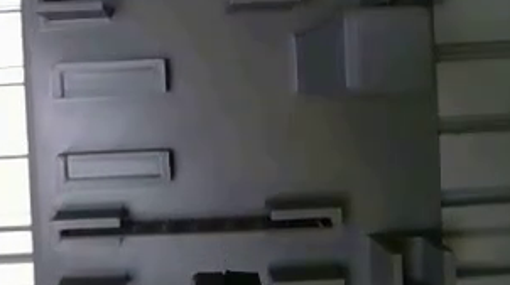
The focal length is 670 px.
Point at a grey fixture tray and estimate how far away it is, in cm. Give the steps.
Pixel: (232, 90)
Edges: (30, 130), (436, 109)
Size in pixels = sqrt((436 - 30)^2 + (130 - 109)^2) = 407 px
Physical size ≈ 21.6 cm
Distance = focal length * physical size / size in pixels = 670 * 21.6 / 407 = 35.6 cm
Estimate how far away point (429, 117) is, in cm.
35.4
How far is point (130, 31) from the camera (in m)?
0.351
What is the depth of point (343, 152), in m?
0.353
